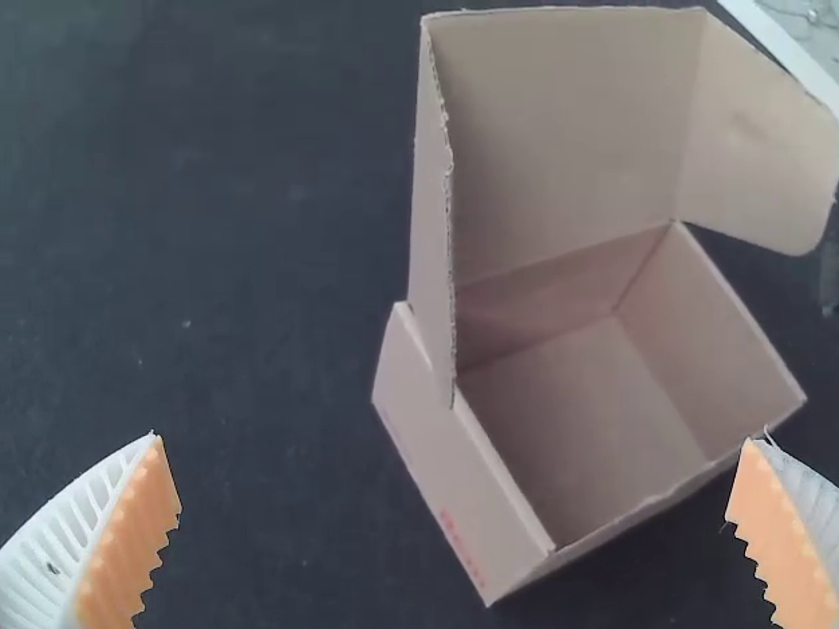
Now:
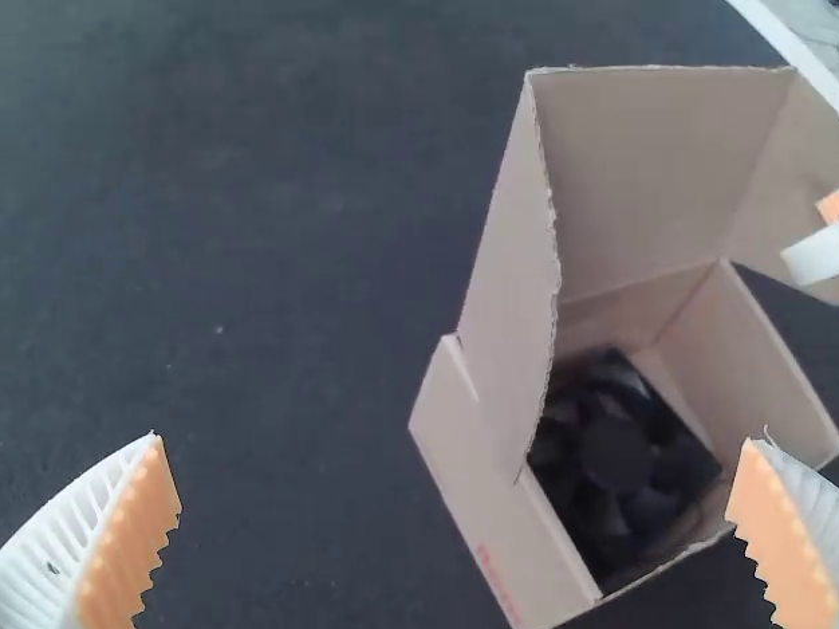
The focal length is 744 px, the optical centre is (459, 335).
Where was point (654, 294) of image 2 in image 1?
[607, 260]
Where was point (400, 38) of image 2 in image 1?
[356, 28]
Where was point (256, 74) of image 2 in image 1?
[217, 71]
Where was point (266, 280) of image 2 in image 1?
[230, 268]
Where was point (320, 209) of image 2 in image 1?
[282, 197]
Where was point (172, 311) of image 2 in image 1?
[142, 303]
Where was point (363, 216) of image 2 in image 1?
[323, 202]
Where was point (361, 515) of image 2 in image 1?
[329, 489]
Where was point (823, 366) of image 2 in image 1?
[790, 328]
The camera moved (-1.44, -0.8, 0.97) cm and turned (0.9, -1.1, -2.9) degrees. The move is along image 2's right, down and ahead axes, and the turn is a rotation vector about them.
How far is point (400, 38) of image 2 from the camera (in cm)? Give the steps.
Same point in image 1: (356, 28)
Lens distortion: too large to triangulate
Depth ≈ 58.7 cm
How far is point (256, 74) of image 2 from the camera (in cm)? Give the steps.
Same point in image 1: (217, 71)
Lens distortion: too large to triangulate
Depth ≈ 51.5 cm
